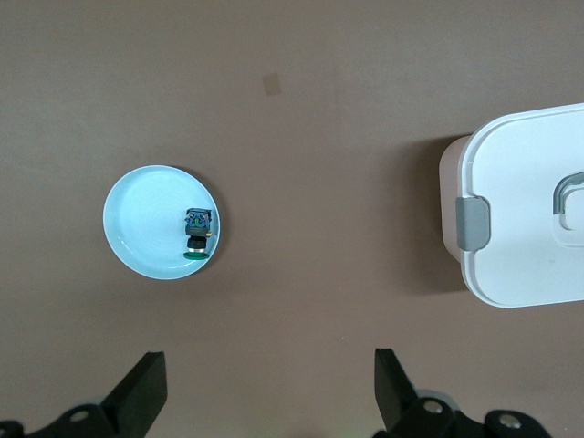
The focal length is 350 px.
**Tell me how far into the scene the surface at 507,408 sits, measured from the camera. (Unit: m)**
0.636 m

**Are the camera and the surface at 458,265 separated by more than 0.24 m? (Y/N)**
Y

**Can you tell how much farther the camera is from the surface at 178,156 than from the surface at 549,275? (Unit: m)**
0.125 m

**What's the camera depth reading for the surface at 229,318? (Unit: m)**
0.606 m

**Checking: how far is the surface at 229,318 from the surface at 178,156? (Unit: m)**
0.281 m

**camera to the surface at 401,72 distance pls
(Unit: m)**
0.525 m

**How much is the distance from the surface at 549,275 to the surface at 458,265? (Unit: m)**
0.162 m

